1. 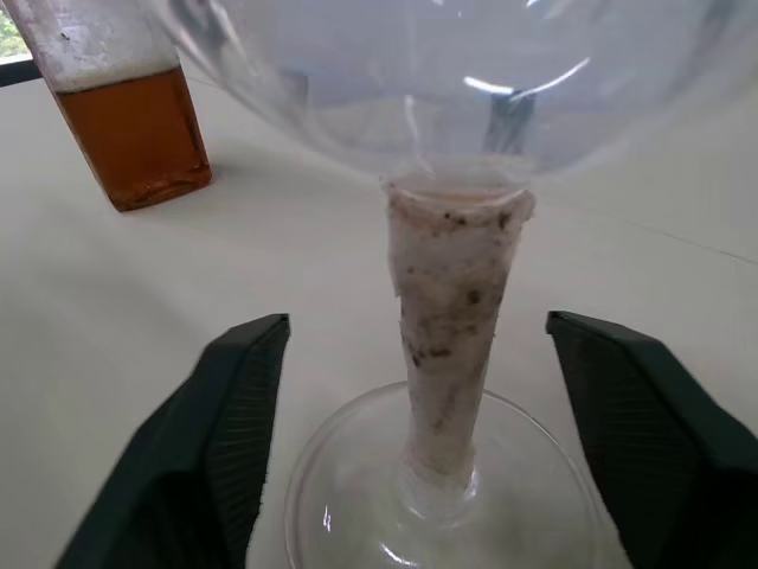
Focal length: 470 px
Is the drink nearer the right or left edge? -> left
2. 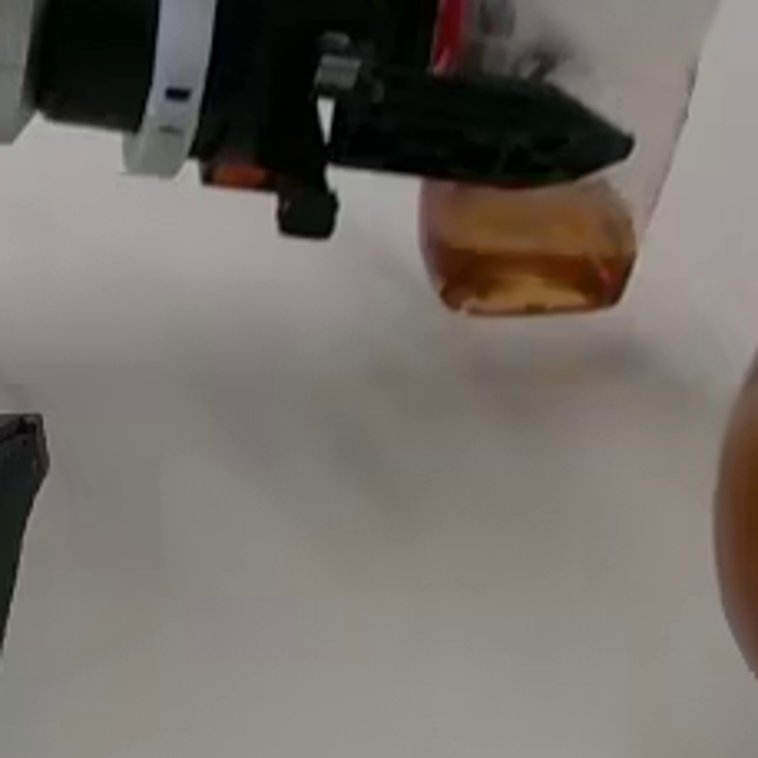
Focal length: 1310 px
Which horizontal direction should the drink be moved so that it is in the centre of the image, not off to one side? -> left
